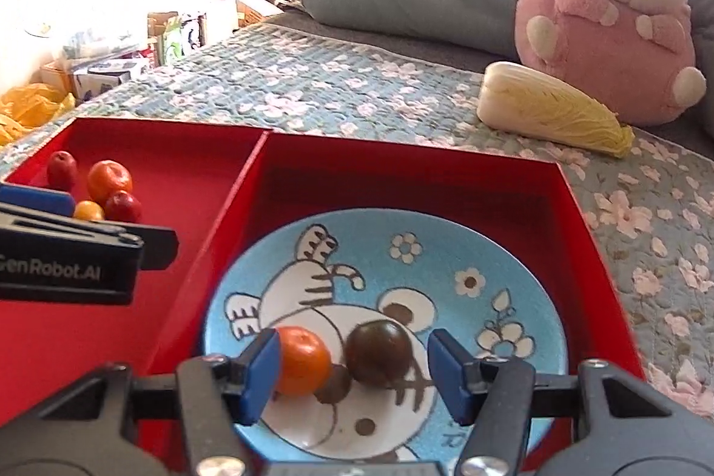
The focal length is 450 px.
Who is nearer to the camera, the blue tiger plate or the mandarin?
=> the mandarin
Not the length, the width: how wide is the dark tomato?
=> about 3.7 cm
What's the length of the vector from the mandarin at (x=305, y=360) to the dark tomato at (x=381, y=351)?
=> about 3.9 cm
